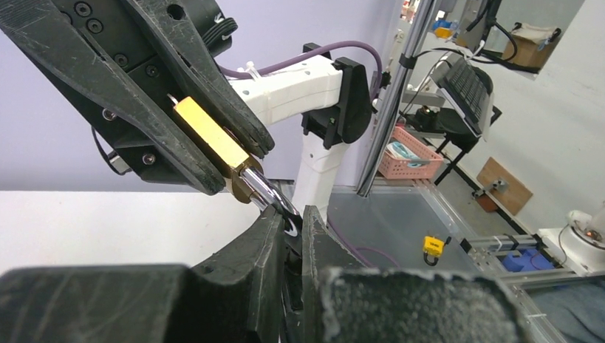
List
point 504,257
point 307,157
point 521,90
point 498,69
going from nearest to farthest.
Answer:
point 307,157, point 504,257, point 521,90, point 498,69

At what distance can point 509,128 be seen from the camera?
2433mm

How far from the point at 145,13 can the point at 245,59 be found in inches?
25.02

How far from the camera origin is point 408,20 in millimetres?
811

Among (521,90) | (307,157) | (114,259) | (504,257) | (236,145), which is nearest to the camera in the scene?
(236,145)

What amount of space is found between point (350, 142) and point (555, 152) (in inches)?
90.51

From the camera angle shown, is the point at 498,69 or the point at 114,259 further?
the point at 498,69

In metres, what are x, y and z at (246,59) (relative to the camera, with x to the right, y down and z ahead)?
(-0.131, -0.261, 0.748)

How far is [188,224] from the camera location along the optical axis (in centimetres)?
73.6

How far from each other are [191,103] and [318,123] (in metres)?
0.344

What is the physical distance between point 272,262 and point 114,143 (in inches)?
5.07

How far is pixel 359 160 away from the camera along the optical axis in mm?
942

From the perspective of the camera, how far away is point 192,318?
3.4cm

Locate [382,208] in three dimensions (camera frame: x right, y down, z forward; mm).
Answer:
(232, 108, 928)

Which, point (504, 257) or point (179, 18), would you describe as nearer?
point (179, 18)

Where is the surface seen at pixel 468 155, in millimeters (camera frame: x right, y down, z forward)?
(1473, -141, 2814)

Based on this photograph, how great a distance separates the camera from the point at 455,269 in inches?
30.46

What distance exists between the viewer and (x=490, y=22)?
0.569m

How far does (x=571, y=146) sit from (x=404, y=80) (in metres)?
1.907

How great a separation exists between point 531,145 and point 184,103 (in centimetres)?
271.2

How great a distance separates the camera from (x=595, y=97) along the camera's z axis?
6.189 ft

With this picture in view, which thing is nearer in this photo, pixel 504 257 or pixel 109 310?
pixel 109 310

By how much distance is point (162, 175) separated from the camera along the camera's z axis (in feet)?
0.554
